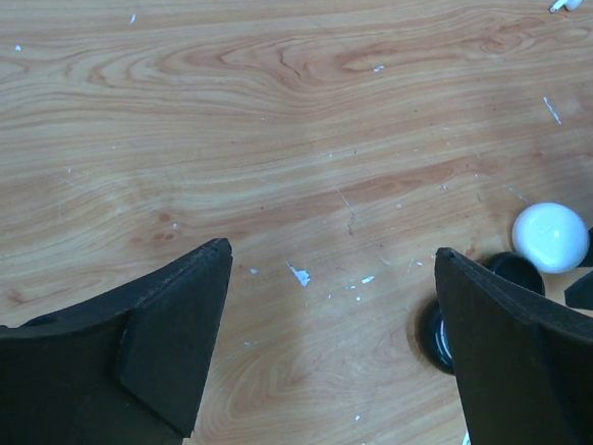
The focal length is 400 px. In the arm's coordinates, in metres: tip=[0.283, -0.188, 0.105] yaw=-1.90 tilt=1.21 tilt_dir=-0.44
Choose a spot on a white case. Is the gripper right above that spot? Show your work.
White case: at (550, 237)
Where the gripper would land: (289, 282)
Gap right in the picture ≈ 0.174 m
Gap up in the picture ≈ 0.037 m
Picture right, in the arm's axes = (cos(yaw), sin(yaw)) = (cos(-1.90), sin(-1.90)) = (-0.323, -0.946)
Picture up, in the arm's axes = (-sin(yaw), cos(yaw)) = (0.946, -0.323)
Move = gap right × picture right + gap up × picture up = 0.174 × (-0.323, -0.946) + 0.037 × (0.946, -0.323) = (-0.021, -0.177) m
New position = tip + move = (0.283, -0.188) + (-0.021, -0.177) = (0.262, -0.365) m
Distance to move = √((-0.021)² + (-0.177)²) = 0.178 m
Lined up (within 0.02 m)? 0.178 ≥ 0.02, so no
